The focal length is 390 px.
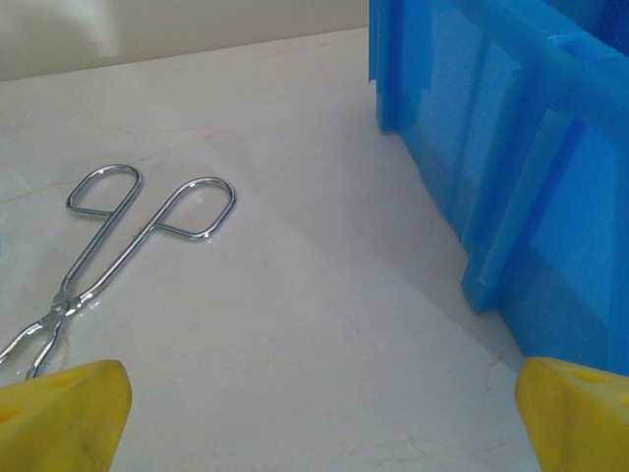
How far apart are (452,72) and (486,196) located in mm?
55

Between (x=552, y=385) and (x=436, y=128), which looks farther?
(x=436, y=128)

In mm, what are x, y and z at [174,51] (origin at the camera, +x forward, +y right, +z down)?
(398, -146, -191)

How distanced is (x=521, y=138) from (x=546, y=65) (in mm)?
22

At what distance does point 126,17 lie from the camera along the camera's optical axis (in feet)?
1.210

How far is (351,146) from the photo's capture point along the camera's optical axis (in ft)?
0.824

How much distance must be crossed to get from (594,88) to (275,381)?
0.140 metres

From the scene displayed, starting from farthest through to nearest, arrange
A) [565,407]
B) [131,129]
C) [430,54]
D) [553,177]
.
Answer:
[131,129] > [430,54] > [553,177] > [565,407]

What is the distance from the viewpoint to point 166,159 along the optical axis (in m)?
0.260

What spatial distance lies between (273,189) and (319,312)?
8.8cm

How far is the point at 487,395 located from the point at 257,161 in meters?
0.182

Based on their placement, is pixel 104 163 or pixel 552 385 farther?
pixel 104 163

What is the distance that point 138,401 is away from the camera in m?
0.156

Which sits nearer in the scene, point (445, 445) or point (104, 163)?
point (445, 445)

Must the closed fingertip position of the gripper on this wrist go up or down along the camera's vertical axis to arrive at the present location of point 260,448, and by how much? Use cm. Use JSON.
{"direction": "down", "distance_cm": 4.4}

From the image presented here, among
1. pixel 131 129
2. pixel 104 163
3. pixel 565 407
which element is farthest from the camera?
pixel 131 129

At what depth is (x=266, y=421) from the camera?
0.147 m

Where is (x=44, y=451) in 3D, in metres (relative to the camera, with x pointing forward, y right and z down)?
(0.068, -0.048, 0.038)

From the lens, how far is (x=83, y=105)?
319 mm

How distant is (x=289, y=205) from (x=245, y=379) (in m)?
0.100

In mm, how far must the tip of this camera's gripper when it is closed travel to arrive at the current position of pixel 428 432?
71

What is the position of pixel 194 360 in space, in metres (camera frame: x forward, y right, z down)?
(0.166, -0.052, 0.054)

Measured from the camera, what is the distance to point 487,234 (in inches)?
5.50

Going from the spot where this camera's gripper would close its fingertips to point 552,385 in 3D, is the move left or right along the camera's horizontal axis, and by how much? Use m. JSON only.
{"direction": "right", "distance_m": 0.048}

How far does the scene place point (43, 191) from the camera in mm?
250

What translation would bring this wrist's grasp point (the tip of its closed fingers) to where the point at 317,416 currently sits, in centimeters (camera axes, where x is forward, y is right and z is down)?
(5.3, 0.0, 3.4)

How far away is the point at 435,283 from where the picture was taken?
17.9cm
